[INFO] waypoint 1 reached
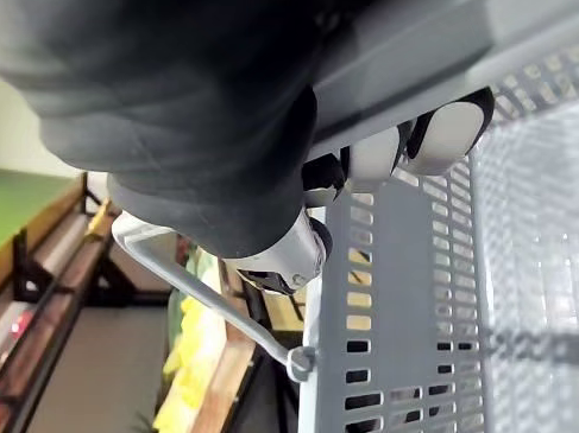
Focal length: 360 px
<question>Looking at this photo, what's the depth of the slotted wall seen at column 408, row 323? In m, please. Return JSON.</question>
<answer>{"answer_m": 0.250}</answer>
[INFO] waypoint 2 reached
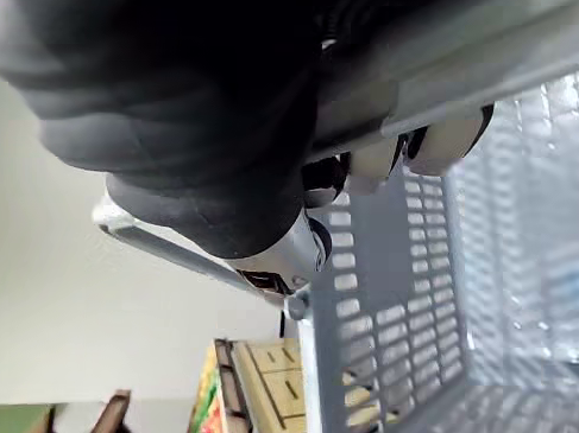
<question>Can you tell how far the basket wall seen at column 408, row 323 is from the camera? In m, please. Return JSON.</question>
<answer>{"answer_m": 0.253}</answer>
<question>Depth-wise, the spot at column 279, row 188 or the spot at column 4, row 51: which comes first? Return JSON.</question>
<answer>{"answer": "spot at column 4, row 51"}</answer>
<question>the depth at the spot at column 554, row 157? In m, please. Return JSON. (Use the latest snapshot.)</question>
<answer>{"answer_m": 0.245}</answer>
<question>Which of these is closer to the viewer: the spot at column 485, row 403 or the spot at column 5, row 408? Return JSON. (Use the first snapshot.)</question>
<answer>{"answer": "spot at column 485, row 403"}</answer>
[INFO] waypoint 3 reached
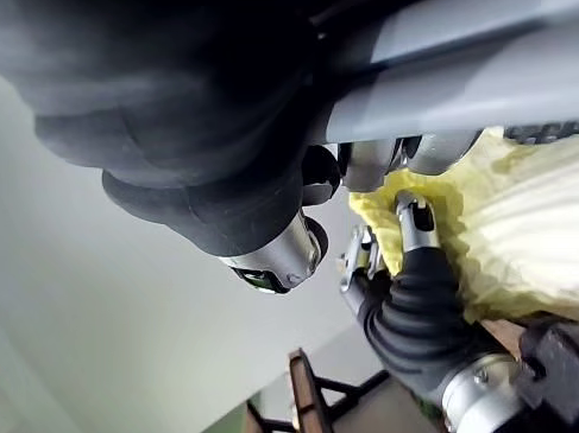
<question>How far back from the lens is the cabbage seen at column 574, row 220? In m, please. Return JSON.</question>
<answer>{"answer_m": 0.200}</answer>
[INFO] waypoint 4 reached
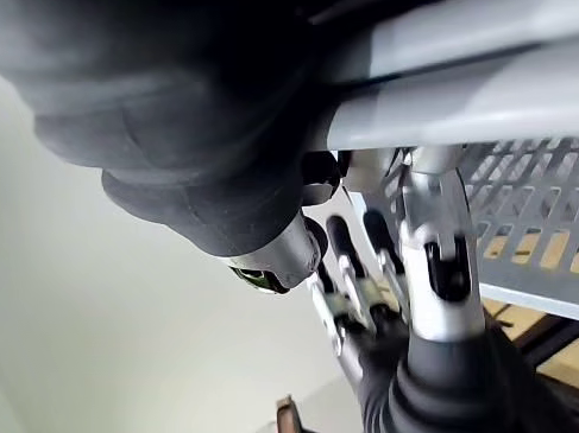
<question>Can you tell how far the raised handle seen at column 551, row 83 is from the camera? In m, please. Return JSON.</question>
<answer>{"answer_m": 0.048}</answer>
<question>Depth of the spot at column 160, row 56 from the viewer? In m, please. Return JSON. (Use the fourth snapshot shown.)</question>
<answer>{"answer_m": 0.047}</answer>
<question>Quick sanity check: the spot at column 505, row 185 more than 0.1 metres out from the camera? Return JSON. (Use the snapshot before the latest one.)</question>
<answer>{"answer": true}</answer>
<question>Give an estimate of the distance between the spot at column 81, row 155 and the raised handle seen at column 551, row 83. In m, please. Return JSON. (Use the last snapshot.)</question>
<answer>{"answer_m": 0.070}</answer>
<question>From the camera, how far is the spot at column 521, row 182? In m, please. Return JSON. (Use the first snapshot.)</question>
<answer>{"answer_m": 0.300}</answer>
